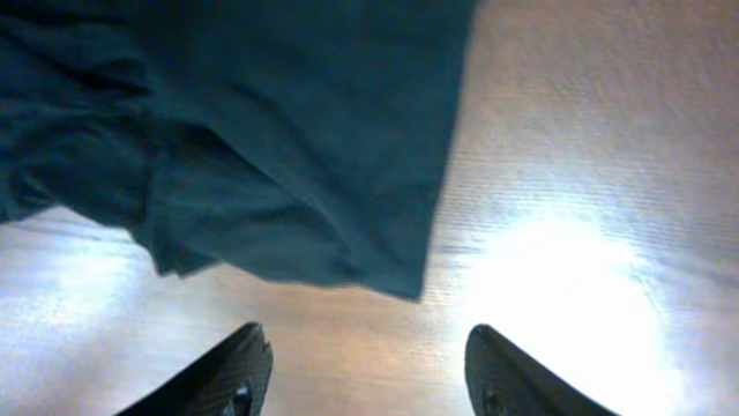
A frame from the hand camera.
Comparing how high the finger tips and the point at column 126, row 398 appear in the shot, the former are higher.
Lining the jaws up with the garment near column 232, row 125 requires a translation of 74 millimetres left and 26 millimetres up.
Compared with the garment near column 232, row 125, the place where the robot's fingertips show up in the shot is lower.
